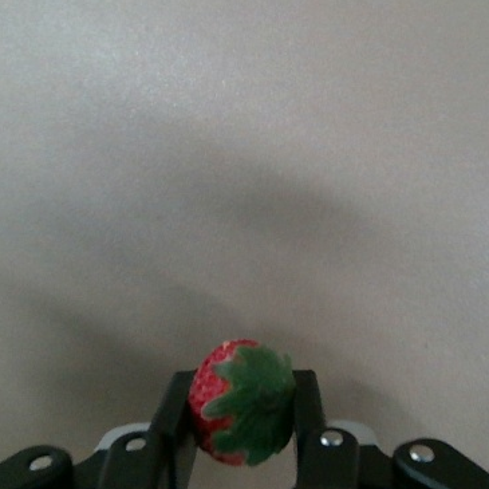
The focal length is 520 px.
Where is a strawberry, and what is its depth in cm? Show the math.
Position in the image: (241, 390)
Edges: (237, 465), (244, 339)
Apparent span = √((244 − 237)² + (465 − 339)²) = 126 px
Actual span ≈ 3.3 cm
Depth = focal length × actual span / apparent span = 520 × 3.3 / 126 = 13.6 cm
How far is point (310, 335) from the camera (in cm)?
18.6
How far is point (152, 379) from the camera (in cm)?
19.7
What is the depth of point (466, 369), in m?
0.174
